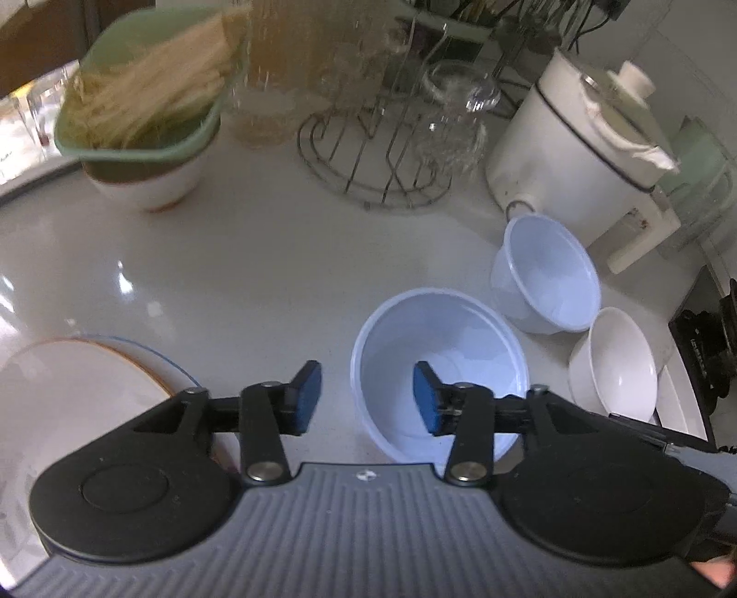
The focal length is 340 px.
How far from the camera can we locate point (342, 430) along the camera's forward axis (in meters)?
0.21

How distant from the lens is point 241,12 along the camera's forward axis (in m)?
0.16

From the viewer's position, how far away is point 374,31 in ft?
0.84

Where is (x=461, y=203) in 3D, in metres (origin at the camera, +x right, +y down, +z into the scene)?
(0.097, -0.089, 0.347)

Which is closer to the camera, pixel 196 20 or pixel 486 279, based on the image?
pixel 196 20

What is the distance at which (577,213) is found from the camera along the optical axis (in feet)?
0.96

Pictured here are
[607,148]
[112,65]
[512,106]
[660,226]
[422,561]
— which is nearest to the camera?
[422,561]

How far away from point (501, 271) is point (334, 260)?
138 millimetres

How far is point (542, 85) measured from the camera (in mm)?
267

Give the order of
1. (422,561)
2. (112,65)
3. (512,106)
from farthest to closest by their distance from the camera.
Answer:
1. (512,106)
2. (112,65)
3. (422,561)

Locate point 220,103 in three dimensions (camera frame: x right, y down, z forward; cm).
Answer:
(-9.0, -11.3, 17.6)

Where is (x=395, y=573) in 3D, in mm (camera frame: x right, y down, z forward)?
(4, 41, 37)

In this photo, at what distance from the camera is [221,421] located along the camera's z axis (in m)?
0.09

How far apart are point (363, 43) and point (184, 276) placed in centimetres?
25.6

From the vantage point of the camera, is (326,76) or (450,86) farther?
(326,76)

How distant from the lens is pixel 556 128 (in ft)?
0.84

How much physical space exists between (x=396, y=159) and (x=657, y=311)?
43.5 cm

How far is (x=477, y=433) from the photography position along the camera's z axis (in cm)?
7.6

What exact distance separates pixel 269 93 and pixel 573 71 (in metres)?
0.28

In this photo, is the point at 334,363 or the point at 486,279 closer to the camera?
the point at 334,363

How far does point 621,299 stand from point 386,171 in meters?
0.34

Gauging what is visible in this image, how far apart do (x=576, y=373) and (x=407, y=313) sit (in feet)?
0.54

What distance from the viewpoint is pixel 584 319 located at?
264mm
